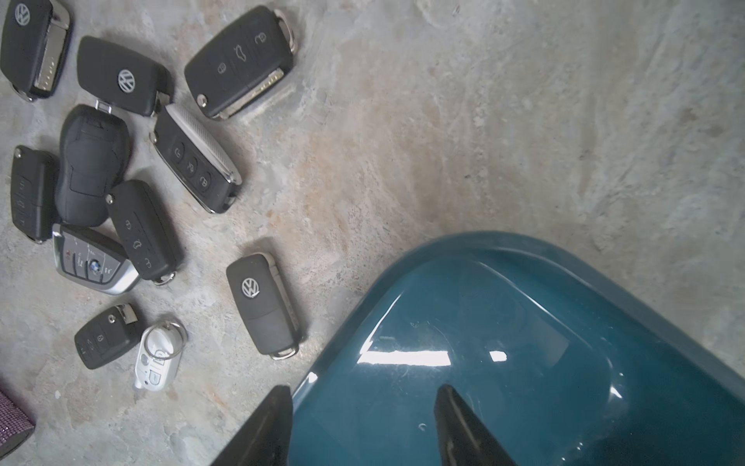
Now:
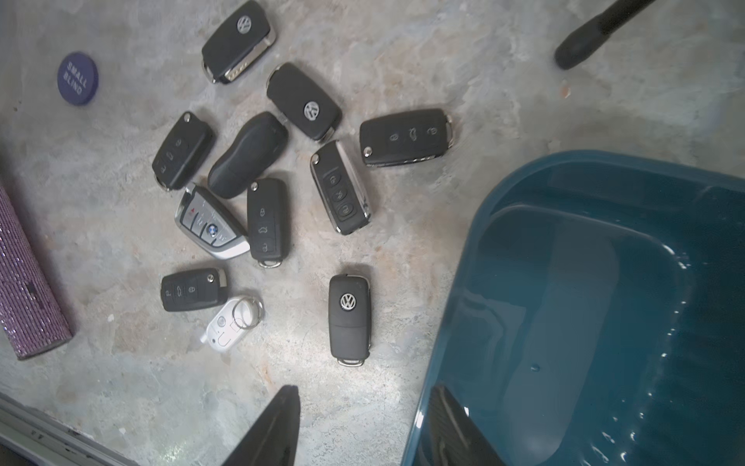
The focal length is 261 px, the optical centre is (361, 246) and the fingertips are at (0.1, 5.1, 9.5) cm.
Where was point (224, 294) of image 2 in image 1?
[136, 329]
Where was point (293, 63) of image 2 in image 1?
[95, 35]
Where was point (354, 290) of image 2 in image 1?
[251, 272]
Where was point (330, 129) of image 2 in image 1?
[159, 95]
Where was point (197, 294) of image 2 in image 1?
[107, 340]
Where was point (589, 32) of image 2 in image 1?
out of view
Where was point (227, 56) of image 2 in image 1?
[26, 63]
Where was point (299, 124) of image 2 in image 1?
[122, 104]
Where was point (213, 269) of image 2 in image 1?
[113, 307]
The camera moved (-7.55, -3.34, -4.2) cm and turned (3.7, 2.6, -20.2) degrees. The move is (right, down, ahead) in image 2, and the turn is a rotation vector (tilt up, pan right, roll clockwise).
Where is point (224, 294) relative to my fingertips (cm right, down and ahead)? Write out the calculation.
Match in image 1: (136, 329)
Lens distortion: small
Corrected for the turn = (136, 329) rotated by (-3.7, -2.6, 20.2) degrees = (92, 261)
Disparity in x = 92 − 224 = -132 px
Pixels from centre = 92 − 361 = -269 px
Depth = (focal length × move right − pixels from centre × move ahead) / disparity = (261 × (-7.55) − (-269) × (-4.2)) / (-132) = (-1970.55 − 1129.8) / (-132) = -3100.35 / (-132) = 23.5 cm
Right of the camera ≈ -12.3 cm
Down from the camera ≈ 4.0 cm
Offset = (right, down, depth) − fingertips = (-12.3, 4.0, 23.5) − (0.1, 5.1, 9.5) = (-12.4, -1.1, 14.0) cm
Between the fingers? no
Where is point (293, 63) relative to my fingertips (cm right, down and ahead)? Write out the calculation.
Match in image 1: (95, 35)
Lens distortion: small
Corrected for the turn = (95, 35) rotated by (-3.7, -2.6, 20.2) degrees = (173, -24)
Disparity in x = 173 − 293 = -120 px
Pixels from centre = 173 − 361 = -188 px
Depth = (focal length × move right − pixels from centre × move ahead) / disparity = (261 × (-7.55) − (-188) × (-4.2)) / (-120) = (-1970.55 − 789.6) / (-120) = -2760.15 / (-120) = 23.0 cm
Right of the camera ≈ -5.9 cm
Down from the camera ≈ -15.0 cm
Offset = (right, down, depth) − fingertips = (-5.9, -15.0, 23.0) − (0.1, 5.1, 9.5) = (-6.0, -20.1, 13.5) cm
Between the fingers? no
